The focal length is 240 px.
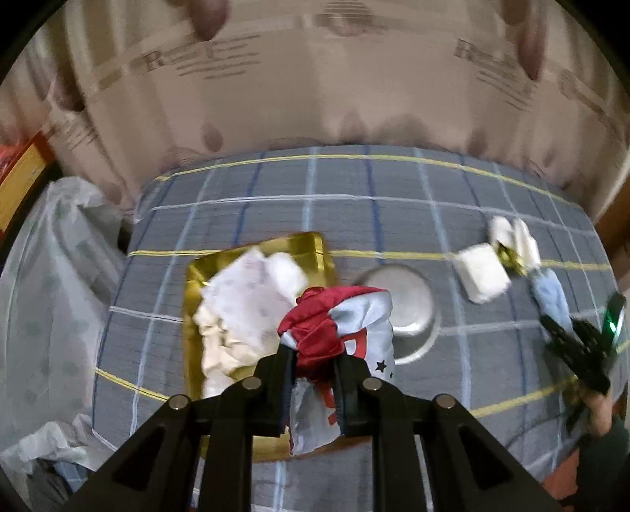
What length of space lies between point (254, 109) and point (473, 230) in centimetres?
44.2

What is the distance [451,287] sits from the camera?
28.4cm

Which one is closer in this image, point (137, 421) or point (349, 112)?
point (137, 421)

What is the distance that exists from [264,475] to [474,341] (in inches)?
11.51

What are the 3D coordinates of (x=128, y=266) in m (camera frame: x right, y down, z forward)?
(-0.325, -0.009, 0.341)

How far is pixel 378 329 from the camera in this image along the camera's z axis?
0.405 ft

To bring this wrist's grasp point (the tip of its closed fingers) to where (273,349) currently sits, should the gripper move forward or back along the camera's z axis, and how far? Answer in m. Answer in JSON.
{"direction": "forward", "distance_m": 0.104}

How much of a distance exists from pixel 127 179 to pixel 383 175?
0.54m

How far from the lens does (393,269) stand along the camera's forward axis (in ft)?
0.85

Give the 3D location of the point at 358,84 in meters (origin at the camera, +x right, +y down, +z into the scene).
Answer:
(0.082, -0.322, 0.320)

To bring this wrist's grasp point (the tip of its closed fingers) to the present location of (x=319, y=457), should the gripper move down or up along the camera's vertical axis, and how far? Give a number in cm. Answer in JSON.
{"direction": "down", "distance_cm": 15.8}

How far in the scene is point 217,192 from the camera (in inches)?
16.02

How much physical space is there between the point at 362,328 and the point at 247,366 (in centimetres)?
18.0

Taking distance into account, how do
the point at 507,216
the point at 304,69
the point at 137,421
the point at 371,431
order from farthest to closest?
1. the point at 507,216
2. the point at 304,69
3. the point at 137,421
4. the point at 371,431

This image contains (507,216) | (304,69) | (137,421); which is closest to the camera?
(137,421)

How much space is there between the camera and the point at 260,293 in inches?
9.67

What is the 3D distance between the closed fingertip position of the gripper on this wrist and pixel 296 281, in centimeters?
14.7

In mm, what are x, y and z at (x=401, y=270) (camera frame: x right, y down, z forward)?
(101, -1, 257)

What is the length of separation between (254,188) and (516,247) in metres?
0.43

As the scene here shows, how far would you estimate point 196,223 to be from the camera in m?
0.37

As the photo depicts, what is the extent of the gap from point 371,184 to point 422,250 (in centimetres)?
14.8

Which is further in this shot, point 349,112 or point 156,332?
point 349,112

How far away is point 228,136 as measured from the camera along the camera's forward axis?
16.52 inches

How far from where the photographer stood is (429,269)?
0.30 meters

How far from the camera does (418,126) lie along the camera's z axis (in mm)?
376

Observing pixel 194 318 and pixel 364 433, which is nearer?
pixel 364 433

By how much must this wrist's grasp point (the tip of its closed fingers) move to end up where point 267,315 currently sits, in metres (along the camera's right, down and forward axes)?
(-0.044, 0.010, 0.110)
